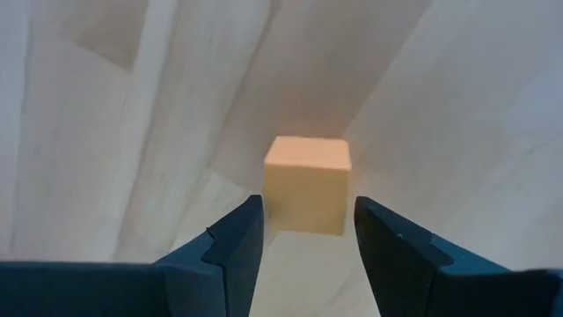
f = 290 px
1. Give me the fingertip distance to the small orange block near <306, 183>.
15 millimeters.
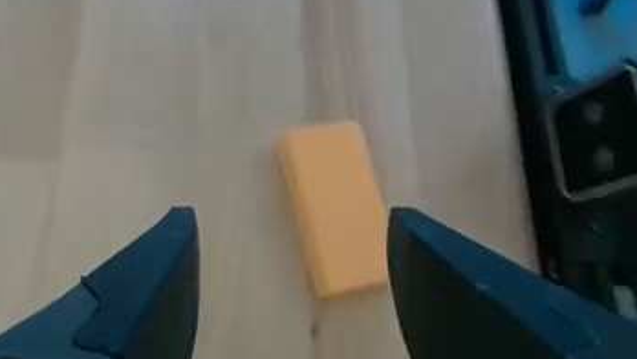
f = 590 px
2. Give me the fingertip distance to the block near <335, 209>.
112 millimeters.
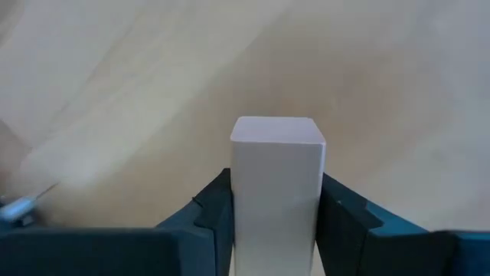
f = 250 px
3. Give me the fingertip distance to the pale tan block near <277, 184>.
30 millimeters.
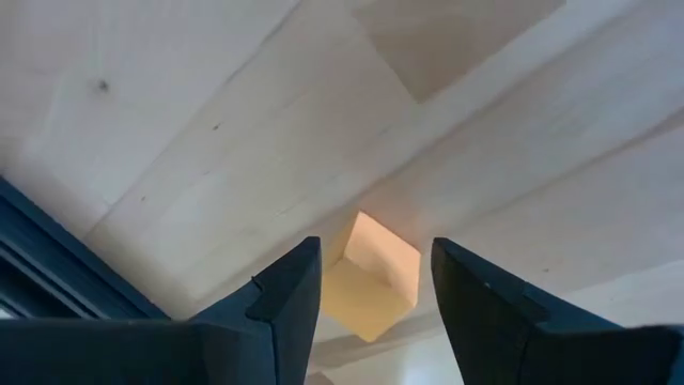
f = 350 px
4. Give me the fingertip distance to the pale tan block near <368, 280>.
9 millimeters.
